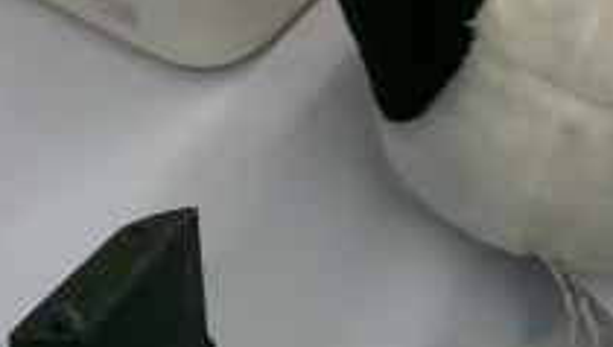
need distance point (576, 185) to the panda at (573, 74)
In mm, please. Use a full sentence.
In the real scene, point (576, 185) and the panda at (573, 74) are separated by 27 mm, point to point.
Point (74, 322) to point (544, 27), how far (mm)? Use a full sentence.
Point (74, 322) and point (544, 27) are 118 mm apart.
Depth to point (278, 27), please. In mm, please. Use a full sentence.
The range from the camera to point (278, 27) is 258 mm.
